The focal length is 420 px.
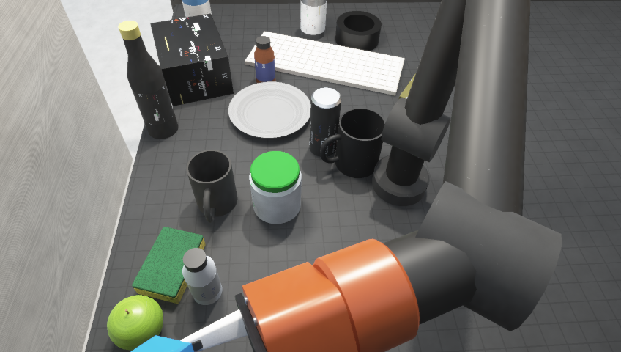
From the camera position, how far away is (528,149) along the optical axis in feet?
2.77

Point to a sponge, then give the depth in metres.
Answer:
(166, 265), 0.633 metres

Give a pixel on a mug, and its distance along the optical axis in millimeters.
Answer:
[355,150], 729 millimeters

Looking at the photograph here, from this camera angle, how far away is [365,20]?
41.88 inches

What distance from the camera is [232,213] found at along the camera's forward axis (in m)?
0.73

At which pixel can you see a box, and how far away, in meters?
(192, 59), 0.842 meters

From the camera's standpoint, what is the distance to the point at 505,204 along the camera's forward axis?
0.953 feet

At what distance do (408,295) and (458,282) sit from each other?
0.129 feet

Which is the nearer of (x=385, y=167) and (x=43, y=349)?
(x=385, y=167)

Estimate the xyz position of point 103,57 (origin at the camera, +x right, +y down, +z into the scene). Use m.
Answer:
(-1.016, -0.581, 2.059)

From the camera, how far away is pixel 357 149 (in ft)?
2.38

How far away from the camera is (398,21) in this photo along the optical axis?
1.13 meters

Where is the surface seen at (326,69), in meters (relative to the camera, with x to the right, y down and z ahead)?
(0.038, -0.245, 0.964)

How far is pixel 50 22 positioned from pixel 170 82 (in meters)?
0.51

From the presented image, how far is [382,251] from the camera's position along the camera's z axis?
0.27m

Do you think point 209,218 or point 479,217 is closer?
point 479,217

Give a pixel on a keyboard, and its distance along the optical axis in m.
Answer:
(334,63), 0.978 m

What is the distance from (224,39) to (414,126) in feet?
2.05

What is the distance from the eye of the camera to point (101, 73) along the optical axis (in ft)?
6.50

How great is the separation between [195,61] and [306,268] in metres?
0.67

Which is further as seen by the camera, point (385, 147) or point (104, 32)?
point (104, 32)
